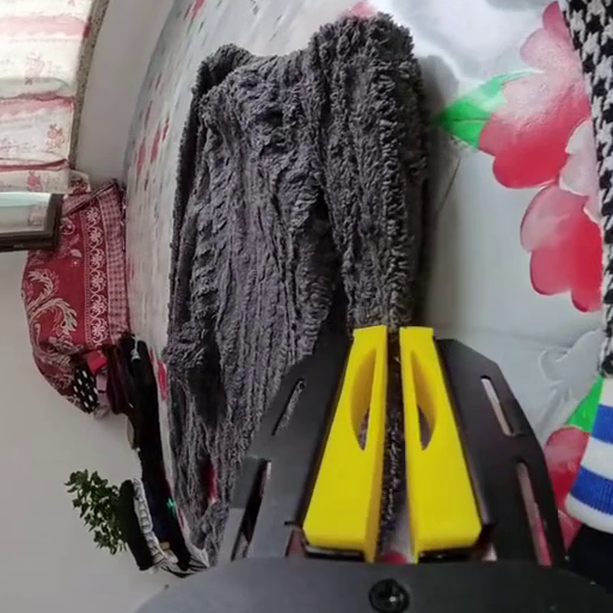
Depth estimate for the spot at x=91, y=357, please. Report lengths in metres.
The camera is 1.900 metres from the spot at x=91, y=357.
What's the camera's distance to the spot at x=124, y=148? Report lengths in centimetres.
Roughly 213.5 centimetres from the viewpoint.
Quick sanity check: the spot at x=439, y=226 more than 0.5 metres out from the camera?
No.
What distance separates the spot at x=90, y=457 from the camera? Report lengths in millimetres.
2163 millimetres from the camera.
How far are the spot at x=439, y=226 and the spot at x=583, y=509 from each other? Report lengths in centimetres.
approx 19.4 centimetres
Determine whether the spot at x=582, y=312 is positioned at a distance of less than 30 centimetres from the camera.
Yes.
